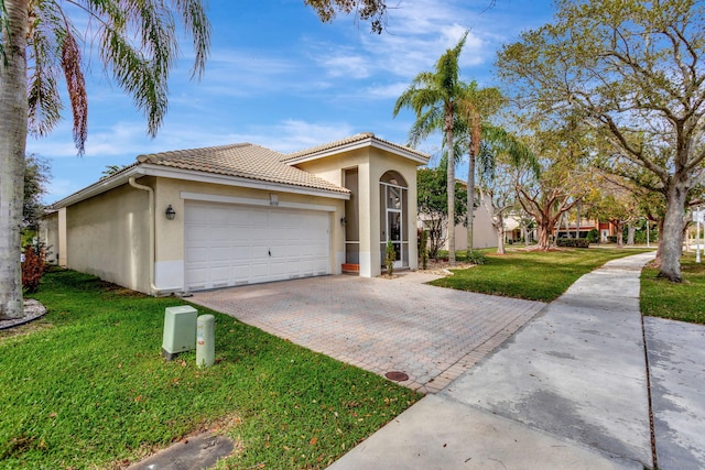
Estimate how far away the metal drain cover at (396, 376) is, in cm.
425.0
